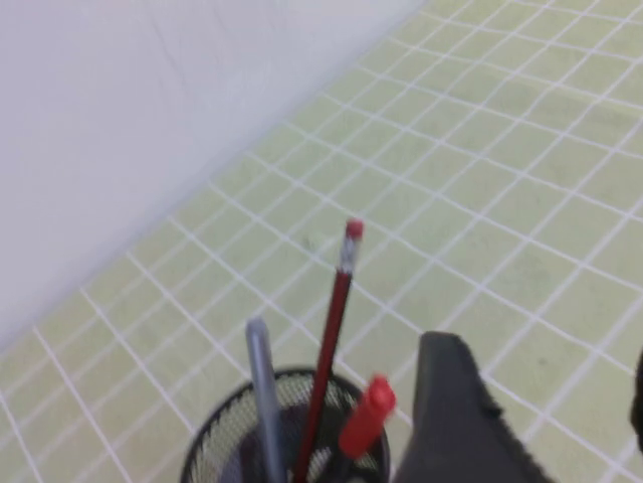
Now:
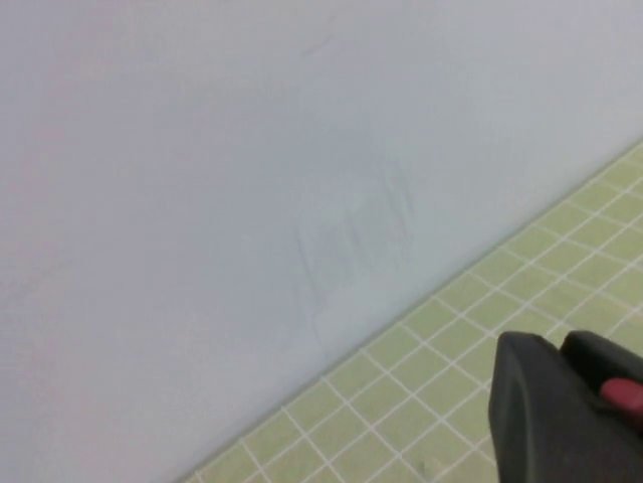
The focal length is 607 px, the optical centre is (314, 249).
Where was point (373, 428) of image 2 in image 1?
[259, 218]
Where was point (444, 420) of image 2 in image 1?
[329, 198]
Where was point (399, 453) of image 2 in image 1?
[285, 235]
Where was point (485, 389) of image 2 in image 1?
[370, 167]
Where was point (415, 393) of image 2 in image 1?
[299, 181]
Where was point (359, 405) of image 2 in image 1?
[244, 201]
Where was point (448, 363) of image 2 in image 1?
[333, 151]
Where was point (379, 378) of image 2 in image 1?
[265, 175]
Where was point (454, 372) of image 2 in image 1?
[340, 157]
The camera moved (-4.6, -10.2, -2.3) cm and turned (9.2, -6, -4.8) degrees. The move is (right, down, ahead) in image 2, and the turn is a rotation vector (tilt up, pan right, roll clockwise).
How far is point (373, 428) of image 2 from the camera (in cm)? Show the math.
Same point in image 1: (259, 218)
Lens distortion: small
With the camera's turn undone = (259, 218) rotated by (-9.2, 6, 4.8) degrees = (321, 314)
Disparity in y = 314 − 428 = -114 px
Pixels from centre = 314 − 249 = 65 px
Depth = (focal length × move down − pixels from centre × move ahead) ÷ disparity = (607 × (-10.2) − 65 × (-2.3)) ÷ (-114) = (-6191.4 − (-149.5)) ÷ (-114) = -6041.9 ÷ (-114) = 53.0 cm
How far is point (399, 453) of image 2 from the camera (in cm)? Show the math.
Same point in image 1: (285, 235)
Lens distortion: small
With the camera's turn undone = (285, 235) rotated by (-9.2, 6, 4.8) degrees = (346, 333)
Disparity in y = 333 − 453 = -120 px
Pixels from centre = 333 − 249 = 84 px
Depth = (focal length × move down − pixels from centre × move ahead) ÷ disparity = (607 × (-10.2) − 84 × (-2.3)) ÷ (-120) = (-6191.4 − (-193.2)) ÷ (-120) = -5998.2 ÷ (-120) = 50.0 cm
